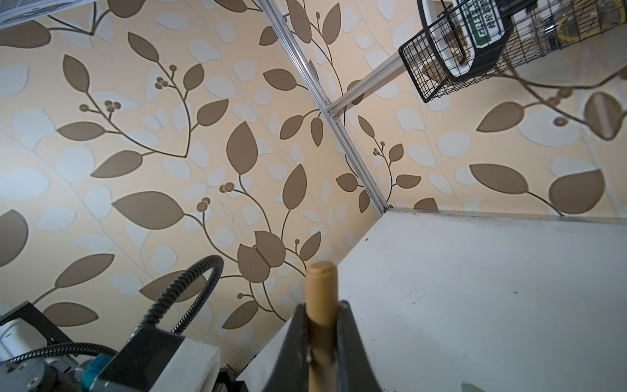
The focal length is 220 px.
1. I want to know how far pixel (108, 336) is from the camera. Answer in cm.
about 54.8 cm
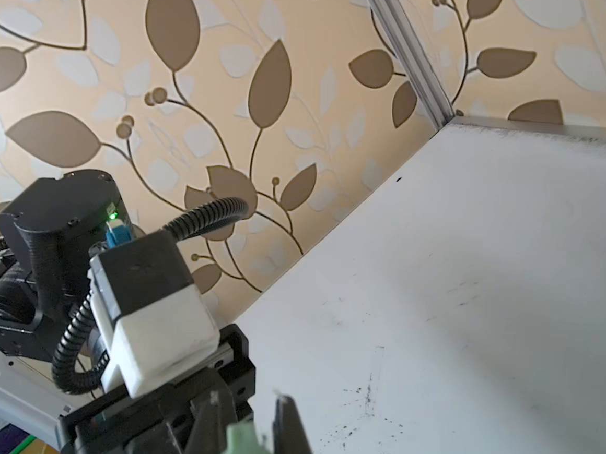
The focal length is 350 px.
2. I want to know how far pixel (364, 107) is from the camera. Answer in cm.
about 76.7 cm
